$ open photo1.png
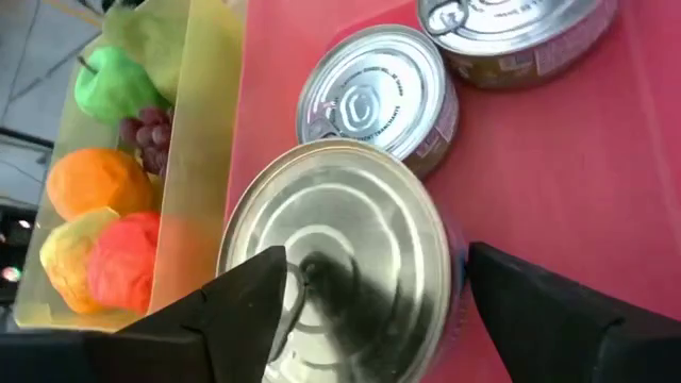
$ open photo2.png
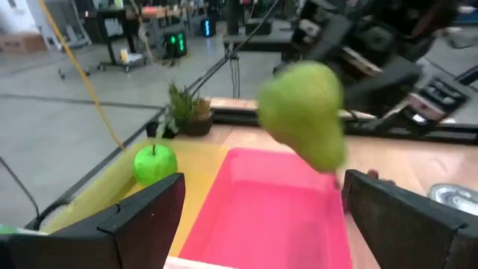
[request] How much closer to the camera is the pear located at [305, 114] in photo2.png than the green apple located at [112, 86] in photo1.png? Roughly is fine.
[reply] 16 cm
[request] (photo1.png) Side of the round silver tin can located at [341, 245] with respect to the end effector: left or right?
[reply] left
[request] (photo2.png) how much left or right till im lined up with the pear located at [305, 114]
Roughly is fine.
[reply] right by 2 cm
